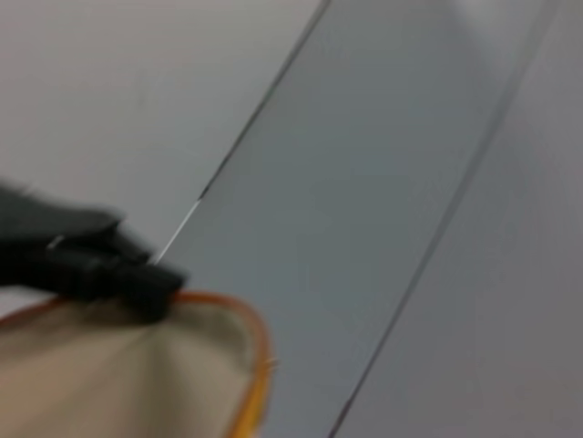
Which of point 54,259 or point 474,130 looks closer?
point 54,259

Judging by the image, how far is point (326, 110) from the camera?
2.527 feet

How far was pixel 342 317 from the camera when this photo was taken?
60.0 centimetres

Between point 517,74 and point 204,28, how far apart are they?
0.438 metres

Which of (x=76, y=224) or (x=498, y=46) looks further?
(x=498, y=46)

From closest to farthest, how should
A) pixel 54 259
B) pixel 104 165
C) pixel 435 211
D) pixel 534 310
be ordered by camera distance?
1. pixel 54 259
2. pixel 534 310
3. pixel 435 211
4. pixel 104 165

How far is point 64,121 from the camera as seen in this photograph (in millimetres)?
711

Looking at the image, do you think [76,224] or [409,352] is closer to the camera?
[76,224]

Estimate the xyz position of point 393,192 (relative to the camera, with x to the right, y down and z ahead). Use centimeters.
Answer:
(11.0, -3.3, 63.6)

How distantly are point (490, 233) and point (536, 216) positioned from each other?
43 millimetres

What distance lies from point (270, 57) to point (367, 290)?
1.487 feet

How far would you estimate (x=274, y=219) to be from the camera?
0.735 meters

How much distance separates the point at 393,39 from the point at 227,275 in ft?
1.276

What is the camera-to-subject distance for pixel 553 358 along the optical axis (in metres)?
0.456

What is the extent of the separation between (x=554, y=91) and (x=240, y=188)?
43.1 cm

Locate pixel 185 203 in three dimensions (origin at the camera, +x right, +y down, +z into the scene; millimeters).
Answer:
(-172, -26, 845)

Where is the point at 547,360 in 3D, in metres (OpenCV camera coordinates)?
(0.205, 0.115, 0.458)

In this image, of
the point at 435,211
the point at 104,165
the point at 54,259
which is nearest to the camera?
the point at 54,259

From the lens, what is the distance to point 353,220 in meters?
0.652

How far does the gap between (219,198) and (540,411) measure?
1.732ft

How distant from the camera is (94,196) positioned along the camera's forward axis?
0.757 metres

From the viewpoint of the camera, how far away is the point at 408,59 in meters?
0.717

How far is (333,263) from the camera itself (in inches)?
25.25
